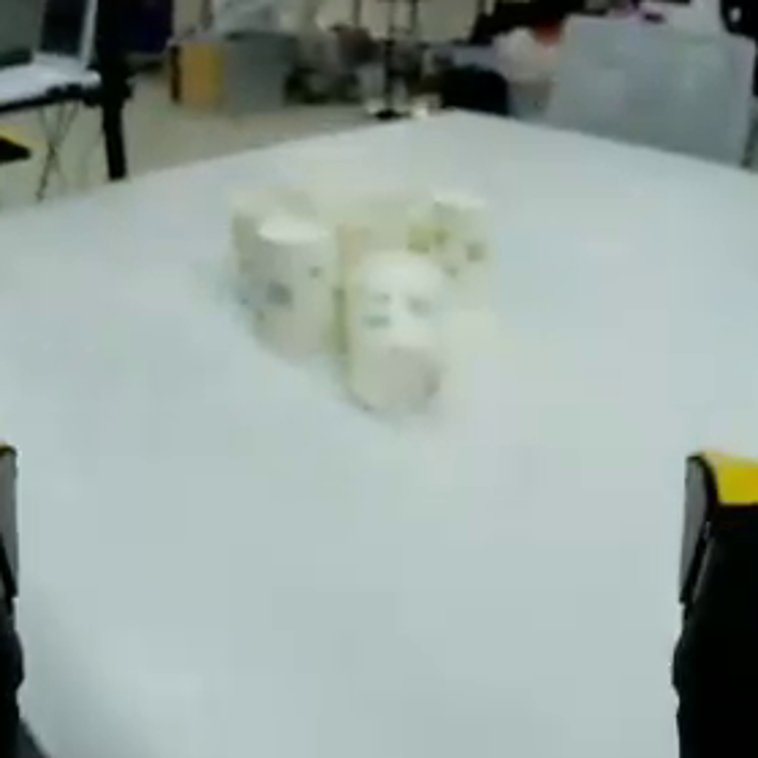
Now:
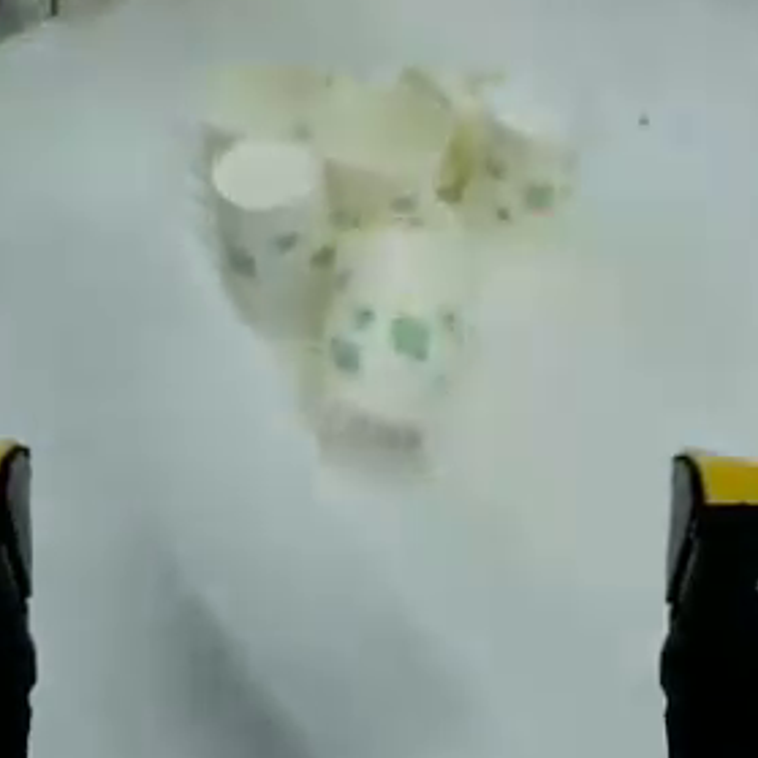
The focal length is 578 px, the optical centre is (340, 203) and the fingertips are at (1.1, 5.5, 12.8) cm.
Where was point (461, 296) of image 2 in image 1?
[440, 308]
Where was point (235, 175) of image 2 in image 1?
[270, 229]
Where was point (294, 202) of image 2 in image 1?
[319, 240]
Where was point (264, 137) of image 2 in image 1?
[282, 215]
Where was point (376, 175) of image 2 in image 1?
[368, 231]
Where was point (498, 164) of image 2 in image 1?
[445, 233]
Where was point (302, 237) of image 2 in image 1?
[323, 270]
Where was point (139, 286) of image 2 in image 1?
[177, 341]
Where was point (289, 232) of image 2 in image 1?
[314, 264]
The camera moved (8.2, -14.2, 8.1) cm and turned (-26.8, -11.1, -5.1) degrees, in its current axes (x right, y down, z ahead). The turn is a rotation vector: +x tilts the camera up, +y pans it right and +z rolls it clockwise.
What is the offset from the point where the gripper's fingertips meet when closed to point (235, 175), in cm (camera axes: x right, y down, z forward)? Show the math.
In image 1: (270, 229)
Lens distortion: small
Corrected for the turn = (270, 229) rotated by (26.8, 11.1, 5.1) degrees = (394, -59)
Shift in y = -59 - 175 = -234 px
Pixels from centre = -59 - 203 = -262 px
Depth = (focal length * move down - pixels from centre * move ahead) / shift = (578 * (-14.2) - (-262) * 8.1) / (-234) = (-8207.6 - (-2122.2)) / (-234) = -6085.4 / (-234) = 26.0 cm
Right of the camera = (x - centre x) * depth / focal length = (235 - 340) * 26.0 / 578 = -4.7 cm
Down from the camera = (y - centre y) * depth / focal length = (175 - 203) * 26.0 / 578 = -1.3 cm
From the fingertips = (right, down, depth) - fingertips = (-4.7, -1.3, 26.0) - (1.1, 5.5, 12.8) = (-5.8, -6.8, 13.2) cm
Would closing now pinch that exact spot? no
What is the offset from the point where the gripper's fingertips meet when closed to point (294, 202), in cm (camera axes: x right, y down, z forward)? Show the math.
In image 1: (319, 240)
Lens distortion: small
Corrected for the turn = (319, 240) rotated by (26.8, 11.1, 5.1) degrees = (446, -43)
Shift in y = -43 - 202 = -245 px
Pixels from centre = -43 - 203 = -246 px
Depth = (focal length * move down - pixels from centre * move ahead) / shift = (578 * (-14.2) - (-246) * 8.1) / (-245) = (-8207.6 - (-1992.6)) / (-245) = -6215 / (-245) = 25.4 cm
Right of the camera = (x - centre x) * depth / focal length = (294 - 340) * 25.4 / 578 = -2.0 cm
Down from the camera = (y - centre y) * depth / focal length = (202 - 203) * 25.4 / 578 = 0.0 cm
From the fingertips = (right, down, depth) - fingertips = (-2.0, 0.0, 25.4) - (1.1, 5.5, 12.8) = (-3.1, -5.5, 12.6) cm
Would closing now pinch that exact spot? no
